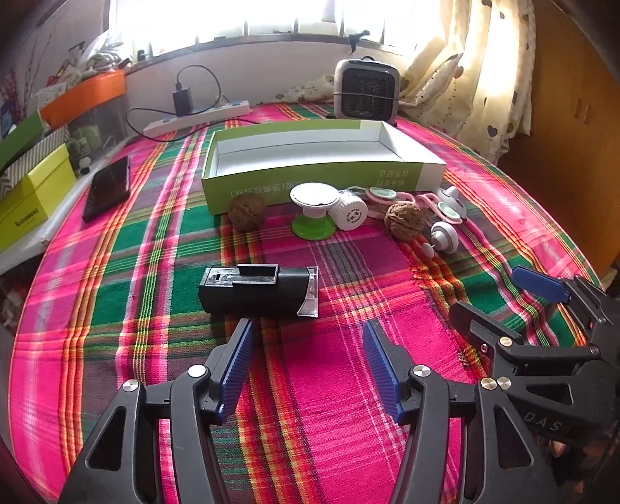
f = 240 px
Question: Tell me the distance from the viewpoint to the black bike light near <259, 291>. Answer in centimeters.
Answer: 11.9

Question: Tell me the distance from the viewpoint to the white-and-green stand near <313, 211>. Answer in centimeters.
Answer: 15.8

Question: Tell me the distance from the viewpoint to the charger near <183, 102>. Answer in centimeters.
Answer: 38.7

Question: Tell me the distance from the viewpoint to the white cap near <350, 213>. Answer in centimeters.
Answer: 16.9

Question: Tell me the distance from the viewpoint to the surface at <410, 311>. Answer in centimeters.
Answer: 13.4

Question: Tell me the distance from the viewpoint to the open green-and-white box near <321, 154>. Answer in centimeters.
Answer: 27.4

